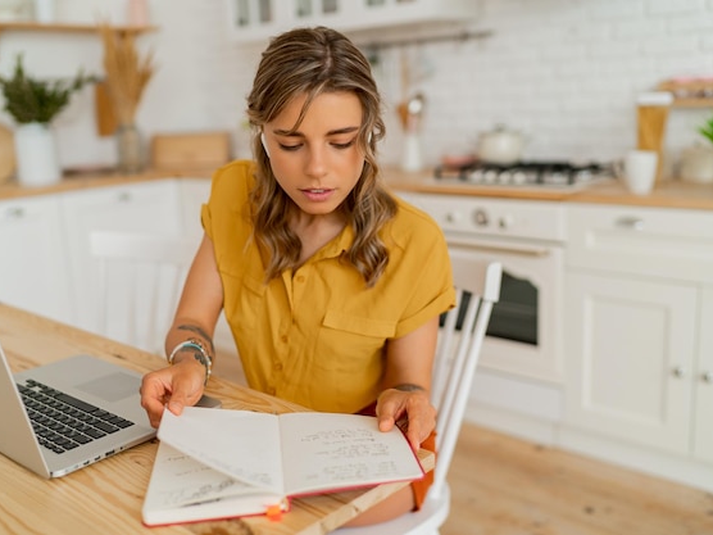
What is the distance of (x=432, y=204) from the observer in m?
2.84

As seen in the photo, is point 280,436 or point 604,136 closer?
point 280,436

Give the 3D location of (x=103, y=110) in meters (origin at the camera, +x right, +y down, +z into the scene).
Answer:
(-1.41, -0.87, 4.09)

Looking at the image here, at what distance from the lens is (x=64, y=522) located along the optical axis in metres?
0.81

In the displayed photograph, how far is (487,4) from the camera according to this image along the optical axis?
320 cm

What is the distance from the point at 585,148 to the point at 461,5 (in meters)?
0.79

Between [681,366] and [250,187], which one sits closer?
[250,187]

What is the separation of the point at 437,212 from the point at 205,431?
2011 millimetres

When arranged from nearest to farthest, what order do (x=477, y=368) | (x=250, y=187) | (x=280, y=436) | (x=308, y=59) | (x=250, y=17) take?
(x=280, y=436) < (x=308, y=59) < (x=250, y=187) < (x=477, y=368) < (x=250, y=17)

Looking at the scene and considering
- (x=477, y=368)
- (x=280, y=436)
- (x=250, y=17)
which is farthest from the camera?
(x=250, y=17)

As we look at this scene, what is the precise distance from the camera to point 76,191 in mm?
3449

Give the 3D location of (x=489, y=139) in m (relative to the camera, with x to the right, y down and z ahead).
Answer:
(0.55, -0.53, 3.06)

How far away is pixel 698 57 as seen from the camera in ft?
8.82

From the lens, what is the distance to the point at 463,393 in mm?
1476

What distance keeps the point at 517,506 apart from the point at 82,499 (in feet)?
5.87

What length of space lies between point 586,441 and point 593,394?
208 millimetres

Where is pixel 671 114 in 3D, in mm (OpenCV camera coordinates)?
(1190, -577, 2812)

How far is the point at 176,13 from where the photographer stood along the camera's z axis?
4.30 m

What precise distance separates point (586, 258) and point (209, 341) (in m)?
1.56

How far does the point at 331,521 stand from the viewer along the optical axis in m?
0.81

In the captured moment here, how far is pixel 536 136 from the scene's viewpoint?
10.4 feet

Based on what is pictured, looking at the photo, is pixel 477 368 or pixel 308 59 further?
pixel 477 368

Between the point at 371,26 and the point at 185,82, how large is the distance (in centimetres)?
159
